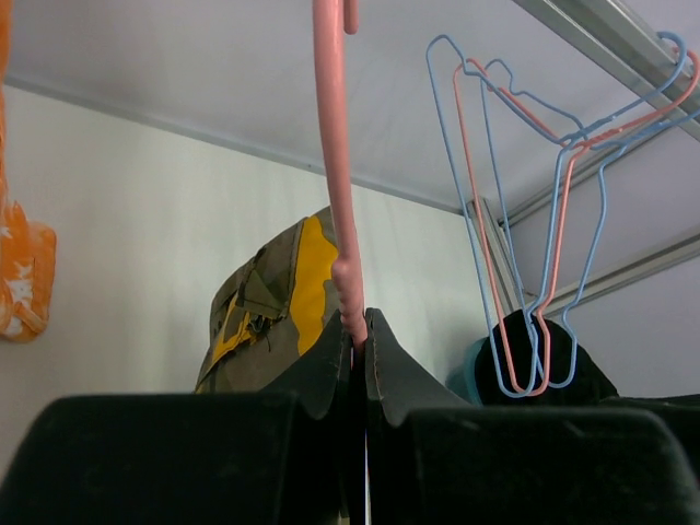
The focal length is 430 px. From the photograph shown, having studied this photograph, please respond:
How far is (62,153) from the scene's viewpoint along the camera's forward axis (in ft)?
1.765

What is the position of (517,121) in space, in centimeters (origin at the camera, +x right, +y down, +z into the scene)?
(30.3, -26.4, 79.4)

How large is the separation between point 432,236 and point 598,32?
2.083 ft

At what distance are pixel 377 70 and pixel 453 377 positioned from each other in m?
0.505

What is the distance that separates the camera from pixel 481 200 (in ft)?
3.316

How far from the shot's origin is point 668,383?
2.584 ft

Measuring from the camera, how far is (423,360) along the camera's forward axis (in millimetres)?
723

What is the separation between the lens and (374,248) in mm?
781

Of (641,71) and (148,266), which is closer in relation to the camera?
(641,71)

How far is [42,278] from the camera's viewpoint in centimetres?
43.6

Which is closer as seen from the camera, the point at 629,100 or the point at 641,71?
the point at 641,71

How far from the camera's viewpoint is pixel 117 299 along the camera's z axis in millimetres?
495

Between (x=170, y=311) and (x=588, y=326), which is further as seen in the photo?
(x=588, y=326)

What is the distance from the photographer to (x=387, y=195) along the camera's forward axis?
0.875m

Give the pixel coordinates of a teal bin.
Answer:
(465,377)

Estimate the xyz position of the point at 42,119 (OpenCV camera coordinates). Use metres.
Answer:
(-0.403, -0.184, 0.543)

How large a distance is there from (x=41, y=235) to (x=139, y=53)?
0.896 ft

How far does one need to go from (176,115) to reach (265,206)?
0.631 ft

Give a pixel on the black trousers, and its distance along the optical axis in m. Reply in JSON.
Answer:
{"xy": [596, 377], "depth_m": 0.703}
